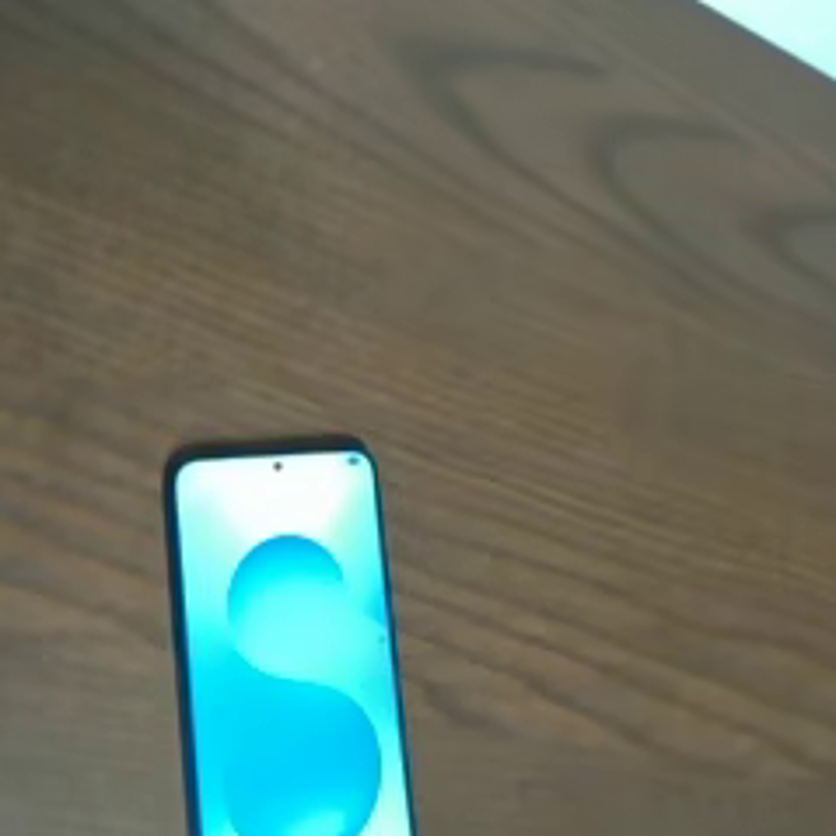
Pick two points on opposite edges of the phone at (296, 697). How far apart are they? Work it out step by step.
Actual size ≈ 7.5 cm
Edges: (178, 706), (398, 690)
Size in the image = √((398 − 178)² + (706 − 690)²) = 221 px
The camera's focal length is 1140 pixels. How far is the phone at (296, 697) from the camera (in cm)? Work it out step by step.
Depth = focal length × actual size ÷ size in the image = 1140 × 7.5 ÷ 221 = 38.7 cm
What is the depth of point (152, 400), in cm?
36.9
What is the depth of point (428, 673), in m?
0.40
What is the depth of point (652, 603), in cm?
46.1
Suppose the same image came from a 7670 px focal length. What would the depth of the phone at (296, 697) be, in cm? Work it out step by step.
Depth = focal length × actual size ÷ size in the image = 7670 × 7.5 ÷ 221 = 260.3 cm
